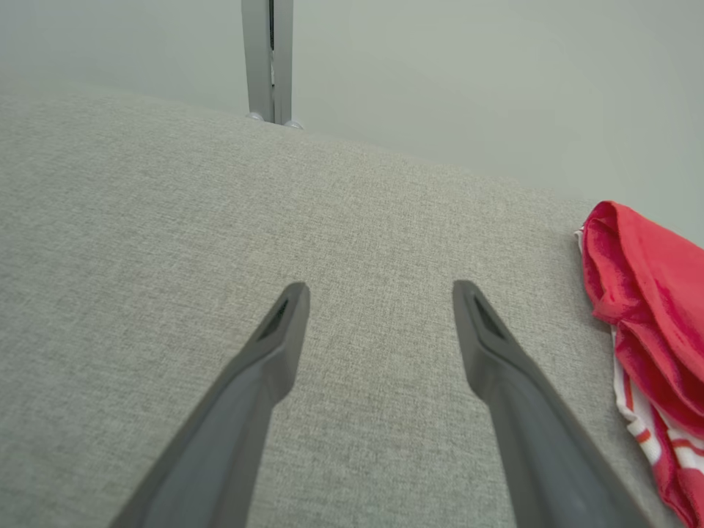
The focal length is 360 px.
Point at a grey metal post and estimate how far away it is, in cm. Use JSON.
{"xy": [262, 59], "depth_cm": 57.5}
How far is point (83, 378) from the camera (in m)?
0.137
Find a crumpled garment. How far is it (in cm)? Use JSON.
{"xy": [689, 331], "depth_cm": 17.4}
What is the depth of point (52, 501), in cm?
11.0
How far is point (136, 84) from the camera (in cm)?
63.8
